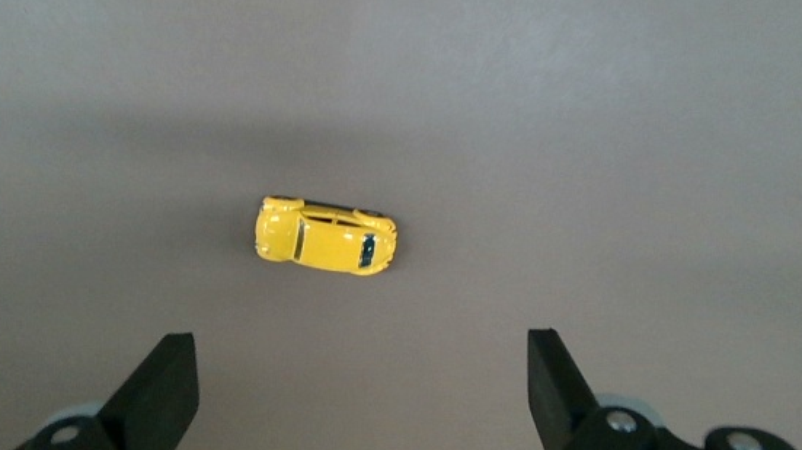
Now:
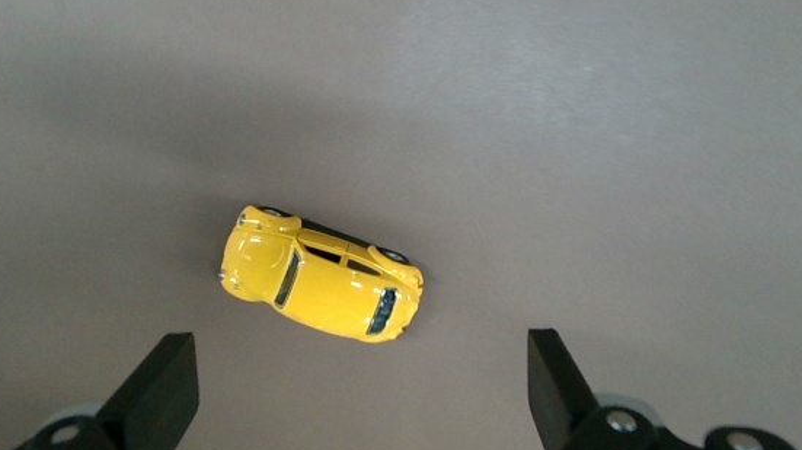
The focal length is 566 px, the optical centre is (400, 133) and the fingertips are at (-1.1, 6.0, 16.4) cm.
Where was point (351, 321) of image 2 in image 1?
[346, 260]
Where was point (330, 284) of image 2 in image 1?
[328, 238]
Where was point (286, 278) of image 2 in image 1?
[298, 240]
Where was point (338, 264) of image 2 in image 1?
[330, 223]
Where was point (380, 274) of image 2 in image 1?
[361, 226]
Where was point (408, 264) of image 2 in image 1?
[382, 217]
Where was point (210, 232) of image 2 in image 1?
[243, 220]
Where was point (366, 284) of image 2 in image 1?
[353, 235]
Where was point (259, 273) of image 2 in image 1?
[281, 240]
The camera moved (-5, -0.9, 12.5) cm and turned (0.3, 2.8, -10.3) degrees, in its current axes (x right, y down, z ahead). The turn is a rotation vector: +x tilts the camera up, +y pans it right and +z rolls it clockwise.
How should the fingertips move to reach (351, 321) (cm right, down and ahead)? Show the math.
Match in image 1: (346, 260)
Lens distortion: small
With the camera's turn undone = (346, 260) rotated by (-0.3, -2.8, 10.3) degrees = (296, 250)
Shift in y = 250 - 321 = -71 px
Pixels from centre = 250 - 133 = 117 px
Depth = (focal length * move down - pixels from centre * move ahead) / shift = (566 * (-0.9) - 117 * 12.5) / (-71) = (-509.4 - 1462.5) / (-71) = -1971.9 / (-71) = 27.8 cm
Right of the camera = (x - centre x) * depth / focal length = (351 - 400) * 27.8 / 566 = -2.4 cm
Down from the camera = (y - centre y) * depth / focal length = (321 - 133) * 27.8 / 566 = 9.2 cm
Offset = (right, down, depth) - fingertips = (-2.4, 9.2, 27.8) - (-1.1, 6.0, 16.4) = (-1.3, 3.2, 11.4) cm
Would closing now pinch that exact spot? no
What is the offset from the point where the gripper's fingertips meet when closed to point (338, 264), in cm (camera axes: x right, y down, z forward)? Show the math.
Match in image 1: (330, 223)
Lens distortion: small
With the camera's turn undone = (330, 223) rotated by (-0.3, -2.8, 10.3) degrees = (286, 210)
Shift in y = 210 - 264 = -54 px
Pixels from centre = 210 - 133 = 77 px
Depth = (focal length * move down - pixels from centre * move ahead) / shift = (566 * (-0.9) - 77 * 12.5) / (-54) = (-509.4 - 962.5) / (-54) = -1471.9 / (-54) = 27.3 cm
Right of the camera = (x - centre x) * depth / focal length = (338 - 400) * 27.3 / 566 = -3.0 cm
Down from the camera = (y - centre y) * depth / focal length = (264 - 133) * 27.3 / 566 = 6.3 cm
Offset = (right, down, depth) - fingertips = (-3.0, 6.3, 27.3) - (-1.1, 6.0, 16.4) = (-1.9, 0.3, 10.9) cm
Would closing now pinch that exact spot? no
